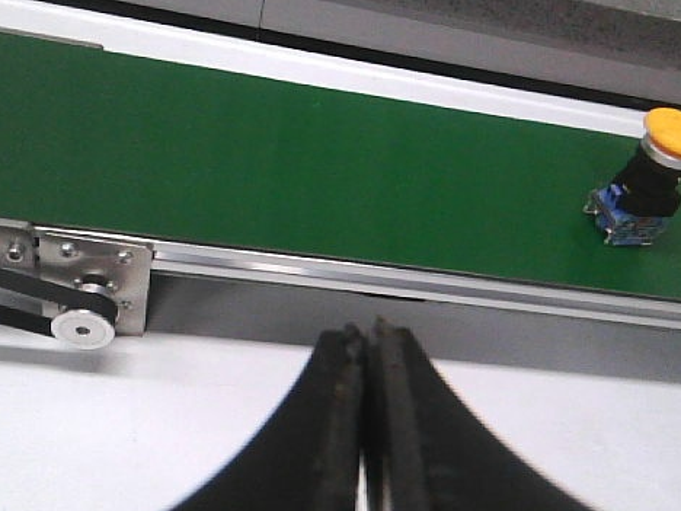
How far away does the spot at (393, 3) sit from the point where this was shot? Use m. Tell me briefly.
The spot at (393, 3) is at a depth of 0.58 m.

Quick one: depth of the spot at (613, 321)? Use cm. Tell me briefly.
The spot at (613, 321) is at a depth of 39 cm.

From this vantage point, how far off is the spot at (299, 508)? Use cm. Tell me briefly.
The distance between the lens and the spot at (299, 508) is 7 cm.

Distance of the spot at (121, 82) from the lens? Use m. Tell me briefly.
The estimated depth of the spot at (121, 82) from the camera is 0.41 m.

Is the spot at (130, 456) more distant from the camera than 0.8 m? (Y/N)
N

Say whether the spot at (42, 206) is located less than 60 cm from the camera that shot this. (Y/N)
Y

